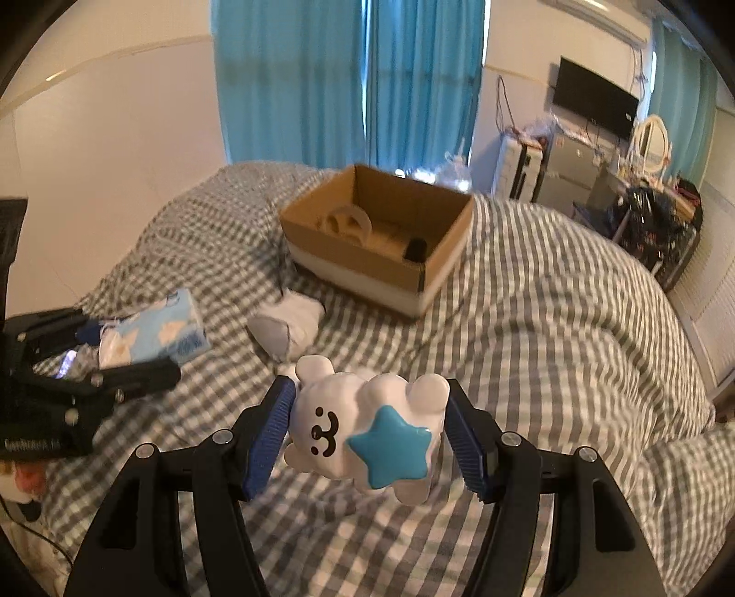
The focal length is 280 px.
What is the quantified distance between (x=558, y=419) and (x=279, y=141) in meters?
1.54

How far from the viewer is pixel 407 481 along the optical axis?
85 mm

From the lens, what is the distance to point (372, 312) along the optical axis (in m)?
0.39

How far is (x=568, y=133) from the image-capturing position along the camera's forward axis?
1.28m

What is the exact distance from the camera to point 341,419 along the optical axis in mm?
90

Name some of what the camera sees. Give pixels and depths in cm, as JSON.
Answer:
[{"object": "rolled sock", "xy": [287, 324], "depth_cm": 31.8}, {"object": "white cloud toy", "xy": [362, 432], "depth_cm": 8.8}, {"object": "open cardboard box", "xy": [381, 233], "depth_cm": 48.5}]

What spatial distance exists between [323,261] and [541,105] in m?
2.26

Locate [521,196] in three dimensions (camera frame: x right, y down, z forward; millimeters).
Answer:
(1065, -773, 1648)

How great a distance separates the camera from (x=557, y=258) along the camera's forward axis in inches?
14.94

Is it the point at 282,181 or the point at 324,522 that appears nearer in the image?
the point at 324,522

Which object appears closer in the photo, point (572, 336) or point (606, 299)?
point (572, 336)

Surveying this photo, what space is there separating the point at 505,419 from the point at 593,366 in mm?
112

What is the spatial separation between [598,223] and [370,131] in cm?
190.6

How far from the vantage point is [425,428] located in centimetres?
8.4

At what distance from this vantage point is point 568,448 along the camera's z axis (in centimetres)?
15.1

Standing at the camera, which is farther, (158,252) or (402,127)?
(402,127)

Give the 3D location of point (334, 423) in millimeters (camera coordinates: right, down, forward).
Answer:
(-11, 39, 90)

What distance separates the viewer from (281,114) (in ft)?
3.77
